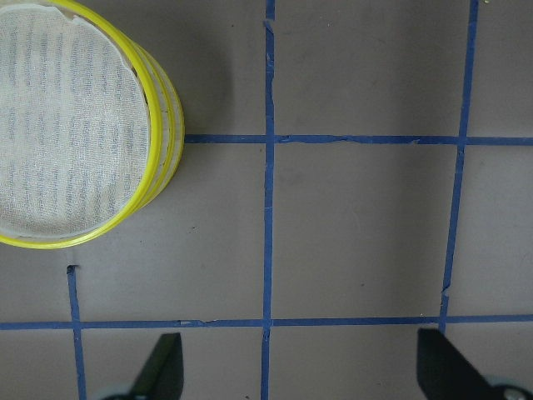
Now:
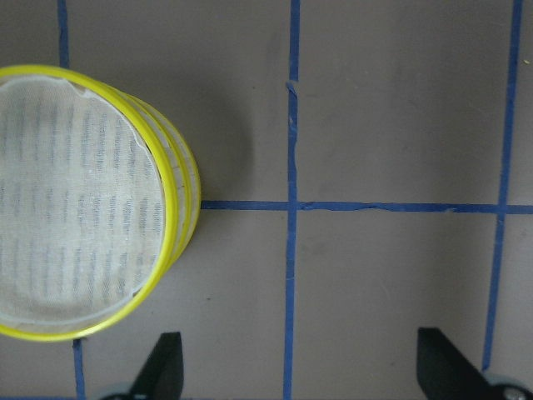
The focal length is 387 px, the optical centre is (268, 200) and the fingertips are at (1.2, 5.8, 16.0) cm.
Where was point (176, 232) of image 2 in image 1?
[161, 151]
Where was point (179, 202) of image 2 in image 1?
[163, 124]
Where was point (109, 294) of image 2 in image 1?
[100, 211]
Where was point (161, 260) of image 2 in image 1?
[146, 177]
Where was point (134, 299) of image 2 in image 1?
[120, 213]
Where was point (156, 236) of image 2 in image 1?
[142, 155]
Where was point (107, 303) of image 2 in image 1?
[98, 220]
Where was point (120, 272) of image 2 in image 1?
[110, 190]
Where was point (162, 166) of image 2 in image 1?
[148, 87]
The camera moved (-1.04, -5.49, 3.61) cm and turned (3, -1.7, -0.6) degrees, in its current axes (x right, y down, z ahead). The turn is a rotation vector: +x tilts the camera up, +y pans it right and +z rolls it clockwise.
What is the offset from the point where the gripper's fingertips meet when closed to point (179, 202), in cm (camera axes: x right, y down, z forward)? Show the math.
In image 1: (163, 124)
Lens distortion: small
Without the rotation = (163, 124) rotated by (-3, 1.7, 0.6) degrees = (177, 144)
Shift in y = 144 − 202 = -58 px
Pixels from centre = 144 − 200 = -56 px
Depth = (focal length × move down − pixels from centre × move ahead) ÷ shift = (387 × (-5.49) − (-56) × 3.61) ÷ (-58) = (-2124.63 − (-202.16)) ÷ (-58) = -1922.47 ÷ (-58) = 33.1 cm
Right of the camera = (x − centre x) × depth ÷ focal length = (179 − 268) × 33.1 ÷ 387 = -7.6 cm
Down from the camera = (y − centre y) × depth ÷ focal length = (202 − 200) × 33.1 ÷ 387 = 0.2 cm
Offset = (right, down, depth) − fingertips = (-7.6, 0.2, 33.1) − (1.2, 5.8, 16.0) = (-8.8, -5.6, 17.1) cm
Between the fingers? no
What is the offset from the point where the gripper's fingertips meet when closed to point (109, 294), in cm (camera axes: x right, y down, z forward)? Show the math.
In image 1: (100, 211)
Lens distortion: small
Without the rotation = (100, 211) rotated by (-3, 1.7, 0.6) degrees = (113, 229)
Shift in y = 229 − 294 = -65 px
Pixels from centre = 229 − 200 = 29 px
Depth = (focal length × move down − pixels from centre × move ahead) ÷ shift = (387 × (-5.49) − 29 × 3.61) ÷ (-65) = (-2124.63 − 104.69) ÷ (-65) = -2229.32 ÷ (-65) = 34.3 cm
Right of the camera = (x − centre x) × depth ÷ focal length = (109 − 268) × 34.3 ÷ 387 = -14.1 cm
Down from the camera = (y − centre y) × depth ÷ focal length = (294 − 200) × 34.3 ÷ 387 = 8.3 cm
Offset = (right, down, depth) − fingertips = (-14.1, 8.3, 34.3) − (1.2, 5.8, 16.0) = (-15.3, 2.5, 18.3) cm
Between the fingers? no
